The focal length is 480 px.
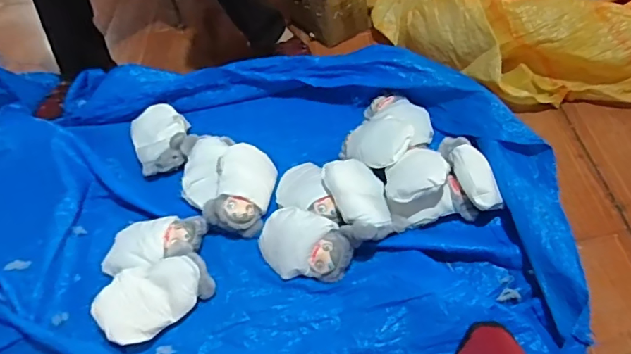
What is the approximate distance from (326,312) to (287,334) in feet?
0.24

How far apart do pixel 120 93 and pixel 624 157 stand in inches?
45.40

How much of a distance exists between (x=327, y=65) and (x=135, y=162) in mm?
474

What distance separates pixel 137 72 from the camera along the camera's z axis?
1243 mm

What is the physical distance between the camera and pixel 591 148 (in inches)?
38.82

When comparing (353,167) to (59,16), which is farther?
(59,16)

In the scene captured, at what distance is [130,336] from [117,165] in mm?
414

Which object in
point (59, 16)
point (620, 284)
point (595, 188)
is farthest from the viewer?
point (59, 16)

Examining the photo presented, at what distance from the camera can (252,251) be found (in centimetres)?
97.0

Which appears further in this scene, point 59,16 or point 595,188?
point 59,16

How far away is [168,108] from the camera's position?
116.1 centimetres

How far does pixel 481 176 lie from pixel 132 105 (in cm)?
81.3

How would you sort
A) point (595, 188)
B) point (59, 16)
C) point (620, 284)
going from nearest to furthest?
point (620, 284) < point (595, 188) < point (59, 16)

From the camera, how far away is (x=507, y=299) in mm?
796

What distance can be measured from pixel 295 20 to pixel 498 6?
59.5cm

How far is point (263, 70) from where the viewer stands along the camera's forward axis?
1.19m

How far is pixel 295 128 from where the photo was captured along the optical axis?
1.16m

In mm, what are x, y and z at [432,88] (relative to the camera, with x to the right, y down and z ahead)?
(261, -197, 1035)

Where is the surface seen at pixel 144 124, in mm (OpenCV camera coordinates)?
(-370, -120, 1158)

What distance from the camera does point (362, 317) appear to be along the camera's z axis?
836 mm

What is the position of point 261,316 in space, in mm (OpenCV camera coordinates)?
(-87, 241, 889)

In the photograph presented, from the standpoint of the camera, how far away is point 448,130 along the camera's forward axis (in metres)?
1.02

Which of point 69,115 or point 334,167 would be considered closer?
point 334,167
